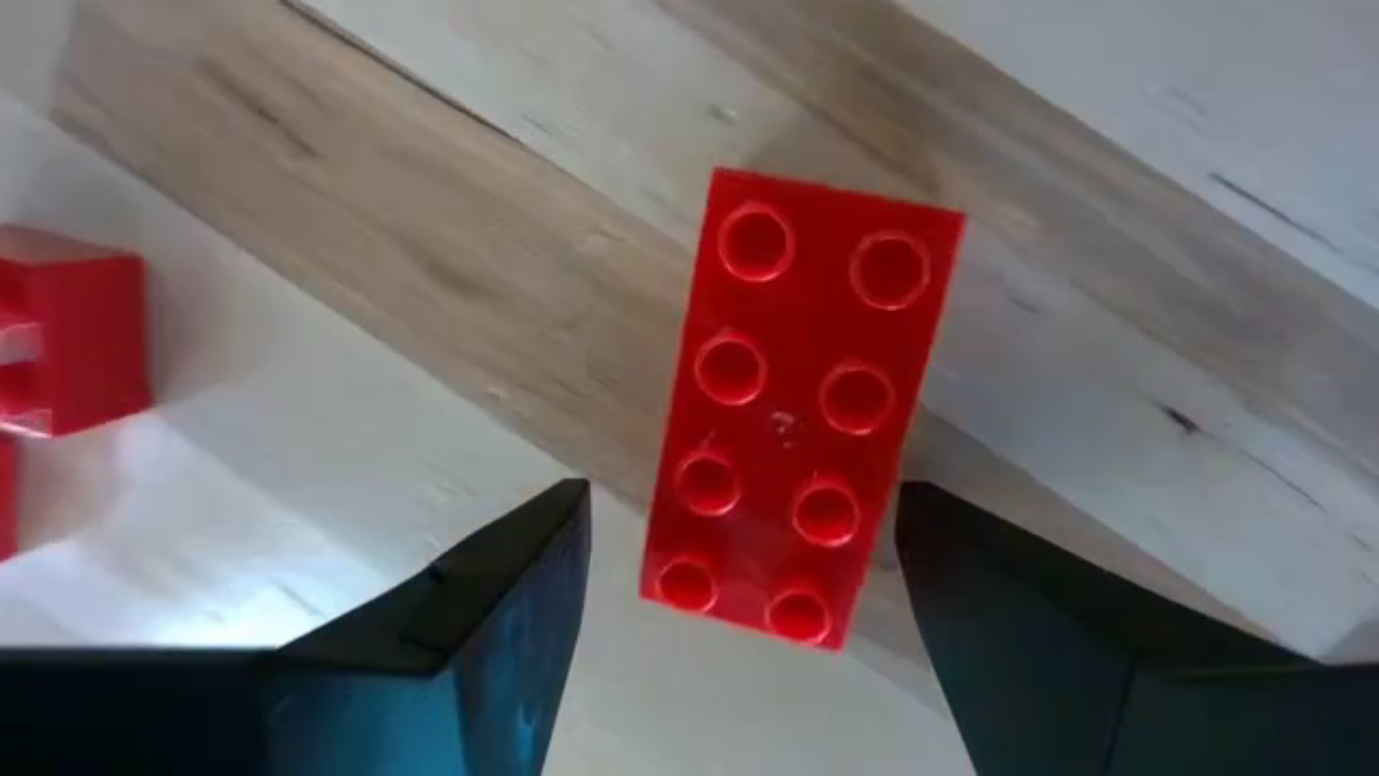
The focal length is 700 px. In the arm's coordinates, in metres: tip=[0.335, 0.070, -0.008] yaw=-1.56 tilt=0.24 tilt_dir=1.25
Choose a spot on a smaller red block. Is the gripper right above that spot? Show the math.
Smaller red block: at (70, 341)
Going straight down, the gripper lands at: (759, 516)
Error right in the image ~ -0.124 m
Error up in the image ~ 0.024 m
Image right, in the arm's axes = (cos(yaw), sin(yaw)) = (cos(-1.56), sin(-1.56)) = (0.011, -1.000)
Image up, in the arm's axes = (-sin(yaw), cos(yaw)) = (1.000, 0.011)
Move = error right * image right + error up * image up = -0.124 * (0.011, -1.000) + 0.024 * (1.000, 0.011) = (0.023, 0.124) m
Goal = tip + move = (0.335, 0.070) + (0.023, 0.124) = (0.358, 0.194) m
Length of the move = sqrt(0.023**2 + 0.124**2) = 0.126 m
Lined up (within 0.02 m)? 0.126 >= 0.02, so no
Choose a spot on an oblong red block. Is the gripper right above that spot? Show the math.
Oblong red block: at (802, 410)
Going straight down, the gripper lands at: (759, 516)
Error right in the image ~ 0.007 m
Error up in the image ~ 0.021 m
Image right, in the arm's axes = (cos(yaw), sin(yaw)) = (cos(-1.56), sin(-1.56)) = (0.011, -1.000)
Image up, in the arm's axes = (-sin(yaw), cos(yaw)) = (1.000, 0.011)
Move = error right * image right + error up * image up = 0.007 * (0.011, -1.000) + 0.021 * (1.000, 0.011) = (0.021, -0.007) m
Goal = tip + move = (0.335, 0.070) + (0.021, -0.007) = (0.356, 0.063) m
Length of the move = sqrt(0.021**2 + (-0.007)**2) = 0.022 m
Lined up (within 0.02 m)? 0.022 >= 0.02, so no
